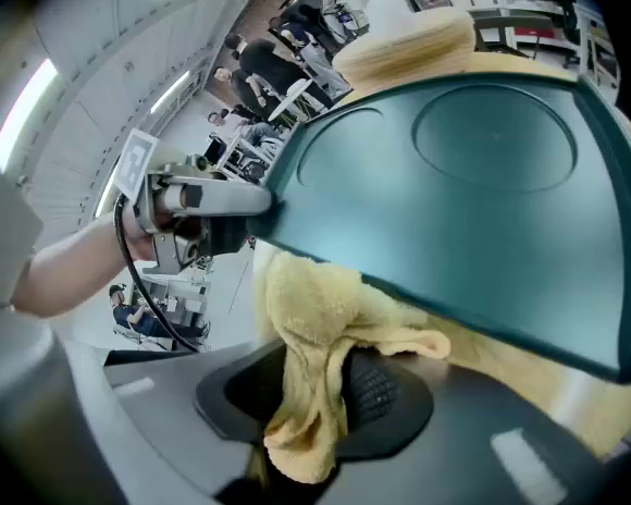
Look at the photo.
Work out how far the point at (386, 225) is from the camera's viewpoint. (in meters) Depth: 0.075 m.
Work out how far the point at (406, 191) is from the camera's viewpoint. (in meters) Depth: 0.073 m.
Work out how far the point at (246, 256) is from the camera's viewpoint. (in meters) Depth: 2.049 m.
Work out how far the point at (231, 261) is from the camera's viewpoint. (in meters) Depth: 2.343 m.
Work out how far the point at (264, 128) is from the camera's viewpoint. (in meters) Depth: 2.212 m.
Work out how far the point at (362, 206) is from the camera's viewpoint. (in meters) Depth: 0.089 m.
